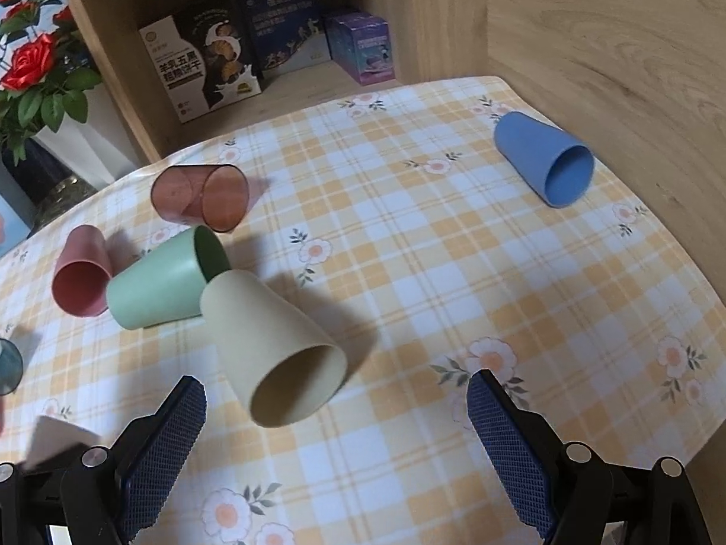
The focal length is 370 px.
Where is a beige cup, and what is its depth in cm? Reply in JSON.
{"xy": [268, 350], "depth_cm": 20.2}
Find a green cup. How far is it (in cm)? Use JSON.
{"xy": [159, 288], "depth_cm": 26.9}
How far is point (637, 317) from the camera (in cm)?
22.9
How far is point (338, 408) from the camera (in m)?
0.244
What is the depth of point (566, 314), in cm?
24.8
